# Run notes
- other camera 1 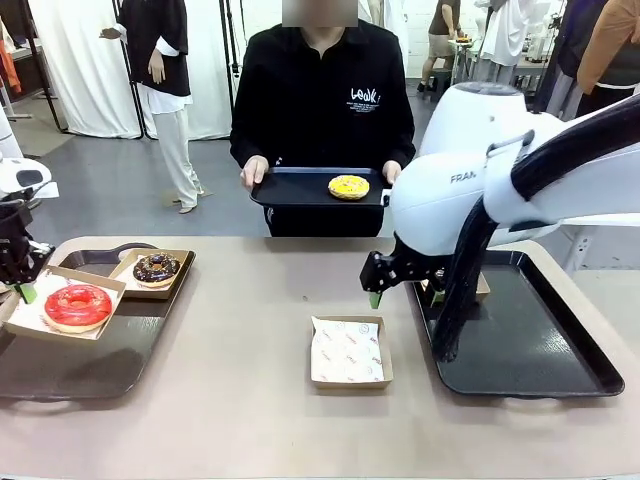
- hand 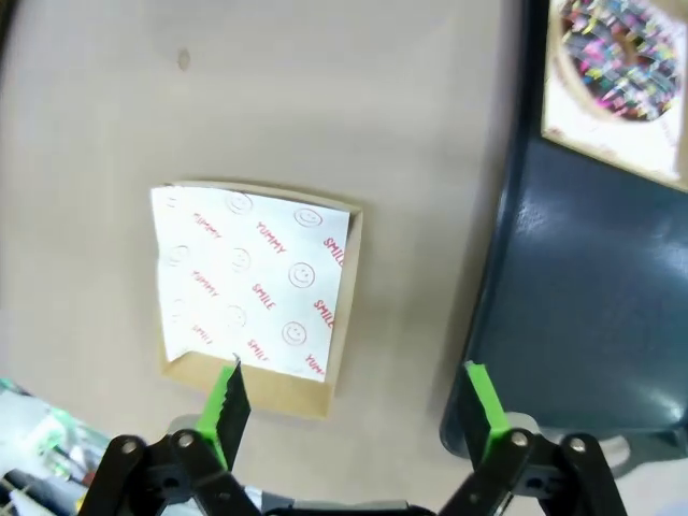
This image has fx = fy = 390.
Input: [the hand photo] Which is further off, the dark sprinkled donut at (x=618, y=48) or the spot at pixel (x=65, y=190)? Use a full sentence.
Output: Measured from the camera, the farther of the dark sprinkled donut at (x=618, y=48) and the spot at pixel (x=65, y=190) is the spot at pixel (x=65, y=190).
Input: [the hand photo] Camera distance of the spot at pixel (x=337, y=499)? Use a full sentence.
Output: The spot at pixel (x=337, y=499) lies at roughly 30.7 cm from the camera.
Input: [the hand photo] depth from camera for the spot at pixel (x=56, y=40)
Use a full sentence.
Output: The spot at pixel (x=56, y=40) is at a depth of 24.1 cm.
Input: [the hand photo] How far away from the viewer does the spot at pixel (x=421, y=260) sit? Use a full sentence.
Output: The distance between the lens and the spot at pixel (x=421, y=260) is 24.8 cm.
